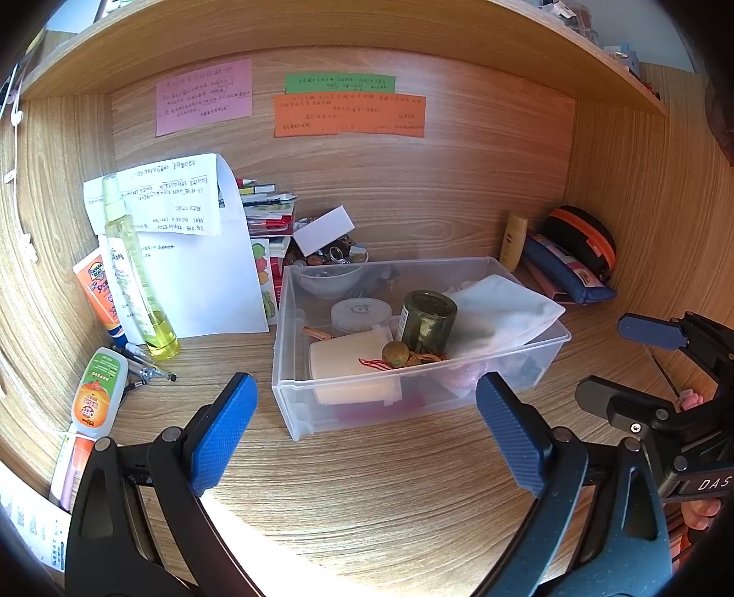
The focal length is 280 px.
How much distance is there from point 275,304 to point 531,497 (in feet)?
1.093

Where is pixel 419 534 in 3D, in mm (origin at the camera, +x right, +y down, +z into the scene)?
(37, 167, 144)

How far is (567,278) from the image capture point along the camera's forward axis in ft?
1.131

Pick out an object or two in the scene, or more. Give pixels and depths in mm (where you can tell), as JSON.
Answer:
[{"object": "cream box", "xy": [353, 363], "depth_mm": 206}, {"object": "dark green jar", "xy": [428, 322], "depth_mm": 193}, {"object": "green-white bottle", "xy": [99, 391]}, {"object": "clear plastic bin", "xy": [294, 413]}, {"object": "white cloth", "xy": [500, 312], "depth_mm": 201}, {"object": "orange tube", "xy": [99, 294]}]

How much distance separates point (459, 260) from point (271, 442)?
0.932 feet

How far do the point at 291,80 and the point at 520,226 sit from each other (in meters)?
0.409

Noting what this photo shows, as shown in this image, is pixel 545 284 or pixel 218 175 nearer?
pixel 218 175

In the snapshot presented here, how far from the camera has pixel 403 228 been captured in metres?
0.431

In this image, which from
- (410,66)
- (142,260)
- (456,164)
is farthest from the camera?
(456,164)

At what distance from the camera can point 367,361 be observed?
0.191 meters

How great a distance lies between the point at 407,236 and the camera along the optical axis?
17.31 inches

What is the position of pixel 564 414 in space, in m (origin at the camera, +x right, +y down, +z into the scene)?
(0.202, 0.120, 0.219)

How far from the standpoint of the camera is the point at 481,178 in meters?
0.406

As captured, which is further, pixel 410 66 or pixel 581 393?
pixel 410 66

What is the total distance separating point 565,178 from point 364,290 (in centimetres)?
46.3

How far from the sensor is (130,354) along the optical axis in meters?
0.258

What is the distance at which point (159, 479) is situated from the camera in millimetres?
45

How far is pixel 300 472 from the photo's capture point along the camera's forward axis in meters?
0.187
